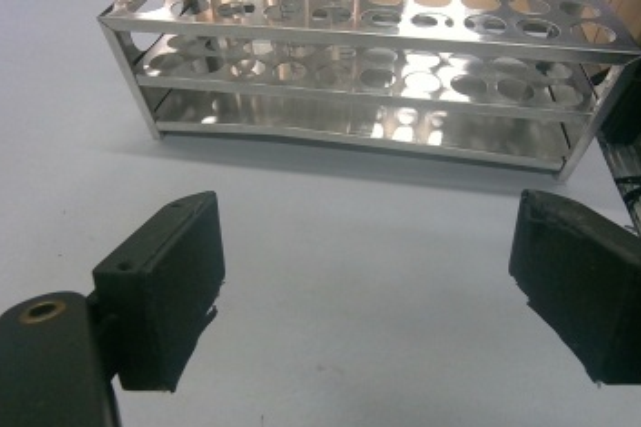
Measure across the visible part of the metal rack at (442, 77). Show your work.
Actual size ~ 24.2 cm
Edges: (131, 89), (620, 89)
Size in the image = 620 - 131 = 489 px
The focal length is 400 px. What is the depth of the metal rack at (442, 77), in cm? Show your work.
Distance = focal length * actual size / size in the image = 400 * 24.2 / 489 = 19.8 cm
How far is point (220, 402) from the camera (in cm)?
14.3
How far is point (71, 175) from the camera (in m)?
0.220
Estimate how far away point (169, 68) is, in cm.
21.2
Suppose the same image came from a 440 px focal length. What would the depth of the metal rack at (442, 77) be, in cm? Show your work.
Distance = focal length * actual size / size in the image = 440 * 24.2 / 489 = 21.8 cm
